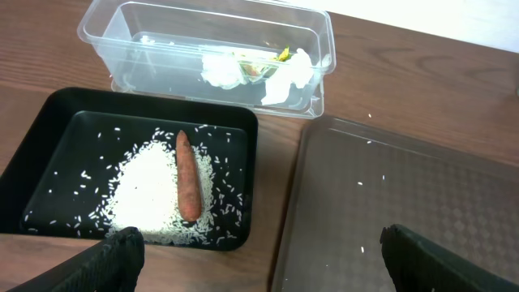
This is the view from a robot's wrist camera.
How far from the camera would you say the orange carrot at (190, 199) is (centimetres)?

30.2 centimetres

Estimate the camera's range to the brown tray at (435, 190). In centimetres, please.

38.0 centimetres

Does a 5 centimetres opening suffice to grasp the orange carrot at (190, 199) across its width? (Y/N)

Y

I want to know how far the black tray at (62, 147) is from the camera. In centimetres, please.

34.0 centimetres

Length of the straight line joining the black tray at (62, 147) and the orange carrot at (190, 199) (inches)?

7.5 inches

